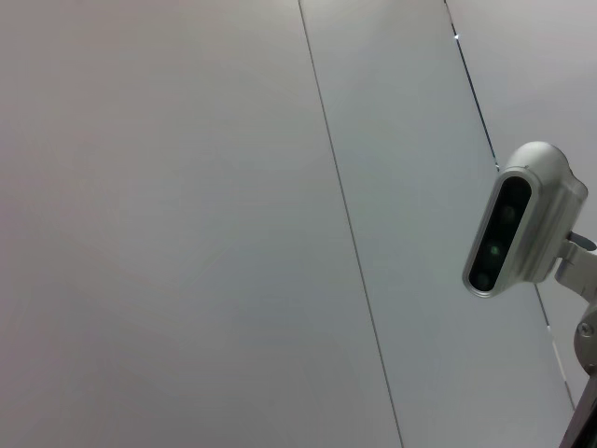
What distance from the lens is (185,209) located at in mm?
547

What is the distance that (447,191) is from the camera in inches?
32.35

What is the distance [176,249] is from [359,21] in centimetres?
45.5

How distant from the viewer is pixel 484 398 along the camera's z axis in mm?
750

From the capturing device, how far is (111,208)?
502mm

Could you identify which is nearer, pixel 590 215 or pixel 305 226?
pixel 305 226

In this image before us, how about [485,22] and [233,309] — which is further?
[485,22]

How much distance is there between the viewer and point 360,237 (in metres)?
0.690

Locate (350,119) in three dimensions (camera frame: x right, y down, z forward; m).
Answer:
(0.075, -0.137, 0.732)

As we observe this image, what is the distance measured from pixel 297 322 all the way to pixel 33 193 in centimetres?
28.1

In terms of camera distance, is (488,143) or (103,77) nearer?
(103,77)

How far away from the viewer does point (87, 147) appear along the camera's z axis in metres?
0.505

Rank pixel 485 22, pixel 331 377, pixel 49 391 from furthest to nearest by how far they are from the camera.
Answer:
1. pixel 485 22
2. pixel 331 377
3. pixel 49 391

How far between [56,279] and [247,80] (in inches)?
12.22

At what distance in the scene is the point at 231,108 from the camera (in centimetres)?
61.8

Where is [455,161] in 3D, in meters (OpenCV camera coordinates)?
(0.243, -0.098, 0.850)

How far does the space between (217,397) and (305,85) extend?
385 mm

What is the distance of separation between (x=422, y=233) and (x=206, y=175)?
329 mm

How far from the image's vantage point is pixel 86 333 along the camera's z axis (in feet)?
1.509

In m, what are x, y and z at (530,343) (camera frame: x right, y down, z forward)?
(0.351, 0.173, 0.846)

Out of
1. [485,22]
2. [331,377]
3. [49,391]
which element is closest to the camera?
[49,391]

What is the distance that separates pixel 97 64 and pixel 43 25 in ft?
0.179

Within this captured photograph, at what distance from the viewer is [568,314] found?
904mm
